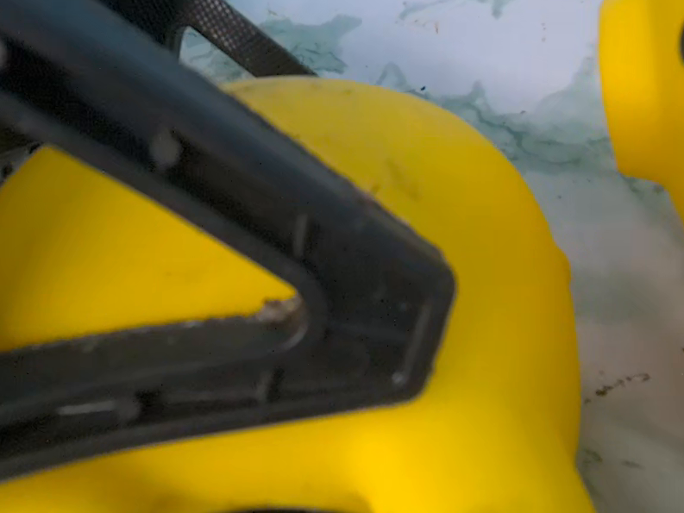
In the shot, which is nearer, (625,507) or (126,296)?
(126,296)

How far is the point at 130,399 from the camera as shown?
64 millimetres

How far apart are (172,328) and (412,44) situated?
19.0 cm

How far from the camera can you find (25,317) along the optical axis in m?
0.07

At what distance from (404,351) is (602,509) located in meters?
0.09

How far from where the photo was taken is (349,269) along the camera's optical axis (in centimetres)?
6.5

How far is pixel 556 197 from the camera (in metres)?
0.17

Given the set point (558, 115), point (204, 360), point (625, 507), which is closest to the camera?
point (204, 360)

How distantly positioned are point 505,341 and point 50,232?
6.3cm

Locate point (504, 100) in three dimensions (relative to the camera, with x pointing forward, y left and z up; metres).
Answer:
(0.200, -0.053, 0.049)

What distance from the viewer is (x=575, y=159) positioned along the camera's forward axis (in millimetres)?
179

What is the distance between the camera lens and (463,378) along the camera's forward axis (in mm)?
77

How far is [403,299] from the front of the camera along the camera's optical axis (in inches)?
2.63

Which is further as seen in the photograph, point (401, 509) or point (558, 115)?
point (558, 115)

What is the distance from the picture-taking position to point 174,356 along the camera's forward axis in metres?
0.07

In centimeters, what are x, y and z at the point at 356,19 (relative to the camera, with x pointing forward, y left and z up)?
(25.3, -0.5, 9.7)

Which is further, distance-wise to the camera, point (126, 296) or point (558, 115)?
point (558, 115)

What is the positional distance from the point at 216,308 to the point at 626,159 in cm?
8.6

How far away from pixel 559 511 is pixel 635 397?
80 millimetres

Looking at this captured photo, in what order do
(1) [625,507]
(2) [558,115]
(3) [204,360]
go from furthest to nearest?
(2) [558,115]
(1) [625,507]
(3) [204,360]

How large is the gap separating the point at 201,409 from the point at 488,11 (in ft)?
0.66

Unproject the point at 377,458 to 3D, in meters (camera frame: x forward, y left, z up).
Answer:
(0.075, -0.004, -0.024)

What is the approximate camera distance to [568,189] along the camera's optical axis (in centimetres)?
17.4
